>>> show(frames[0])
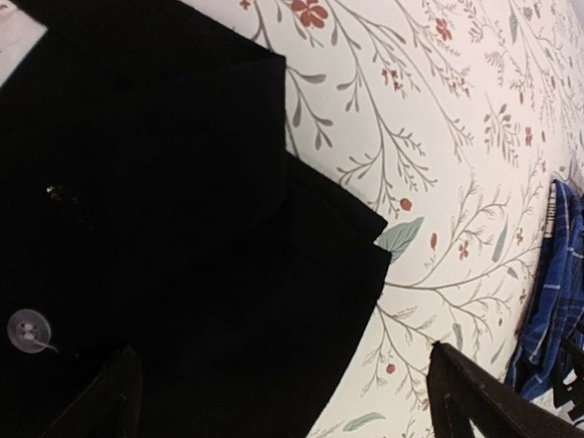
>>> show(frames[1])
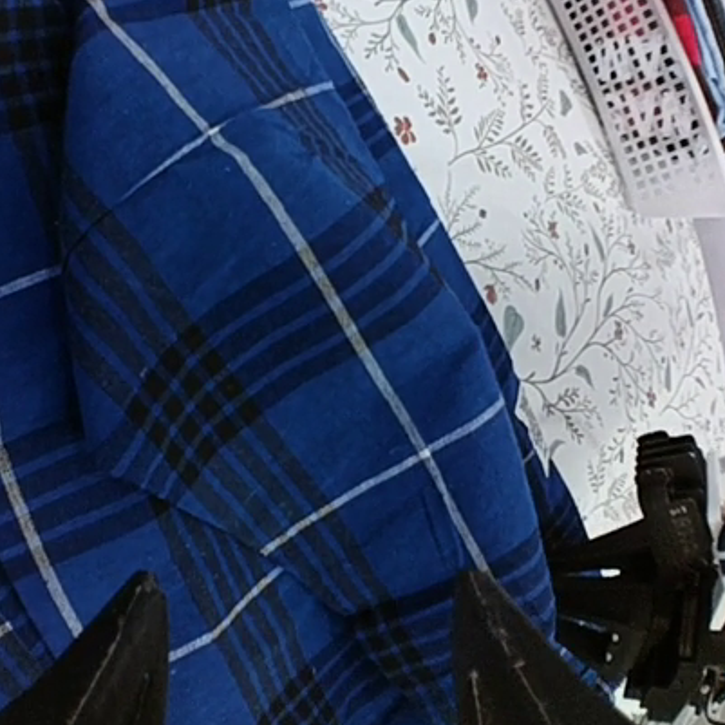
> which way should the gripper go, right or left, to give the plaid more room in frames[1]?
Right
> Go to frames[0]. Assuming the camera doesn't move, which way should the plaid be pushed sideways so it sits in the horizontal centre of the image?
Left
